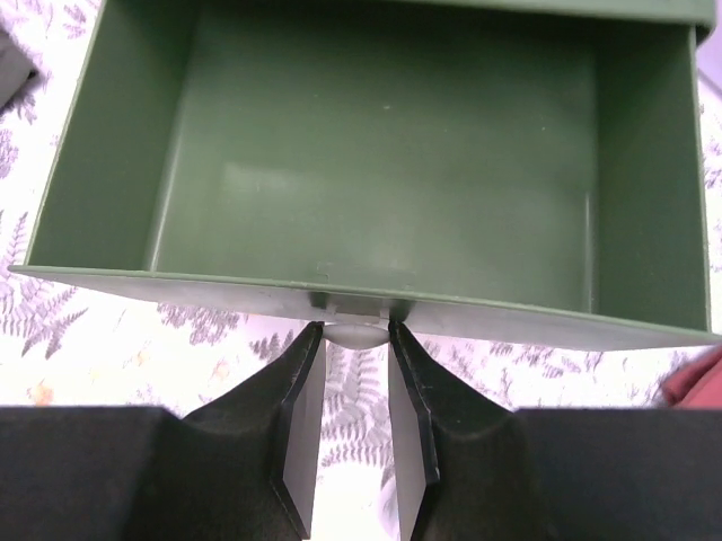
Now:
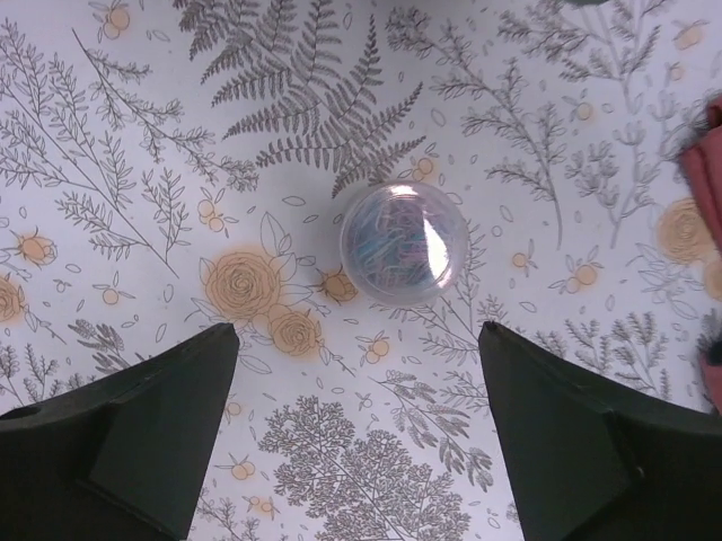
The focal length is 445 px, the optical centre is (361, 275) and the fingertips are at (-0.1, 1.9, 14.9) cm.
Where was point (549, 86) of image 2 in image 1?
[535, 383]
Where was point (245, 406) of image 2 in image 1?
out of view
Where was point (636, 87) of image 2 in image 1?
[602, 377]
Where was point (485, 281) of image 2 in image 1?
out of view
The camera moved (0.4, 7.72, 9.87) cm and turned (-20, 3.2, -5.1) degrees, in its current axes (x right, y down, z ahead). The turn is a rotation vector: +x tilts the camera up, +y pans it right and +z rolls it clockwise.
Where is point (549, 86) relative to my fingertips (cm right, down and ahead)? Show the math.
Match in image 1: (535, 383)
Lens distortion: small
Corrected for the turn = (535, 383) rotated by (20, -3.2, 5.1) degrees = (500, 238)
Disparity in y = 238 - 86 = 152 px
Pixels from centre = 238 - 275 = -37 px
Depth = (focal length · move down - pixels from centre · move ahead) / disparity = (445 · 7.72 - (-37) · 9.87) / 152 = (3435.4 - (-365.19)) / 152 = 3800.59 / 152 = 25.0 cm
Right of the camera ≈ 10.7 cm
Down from the camera ≈ -10.8 cm
From the fingertips = (right, down, depth) - fingertips = (10.7, -10.8, 25.0) - (-0.1, 1.9, 14.9) = (10.8, -12.7, 10.1) cm
Between the fingers? no
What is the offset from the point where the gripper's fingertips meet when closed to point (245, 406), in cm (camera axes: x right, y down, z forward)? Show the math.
Match in image 1: out of view, so can't triangulate
Depth ≈ 27.2 cm
Right of the camera = (x - centre x) · depth / focal length = (245 - 361) · 27.2 / 445 = -7.1 cm
Down from the camera = (y - centre y) · depth / focal length = (406 - 275) · 27.2 / 445 = 8.0 cm
From the fingertips = (right, down, depth) - fingertips = (-7.1, 8.0, 27.2) - (-0.1, 1.9, 14.9) = (-7.0, 6.1, 12.3) cm
Between the fingers? no
